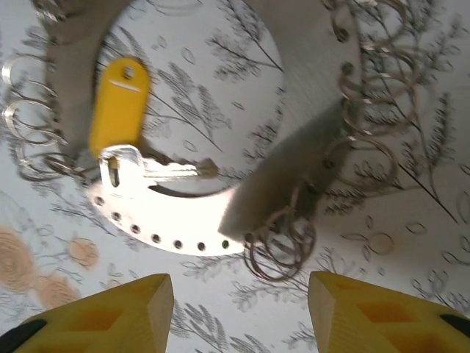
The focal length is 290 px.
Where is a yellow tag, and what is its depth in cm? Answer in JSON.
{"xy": [125, 86], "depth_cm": 12.4}
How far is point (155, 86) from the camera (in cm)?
12.3
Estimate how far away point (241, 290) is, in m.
0.131
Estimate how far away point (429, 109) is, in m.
0.098
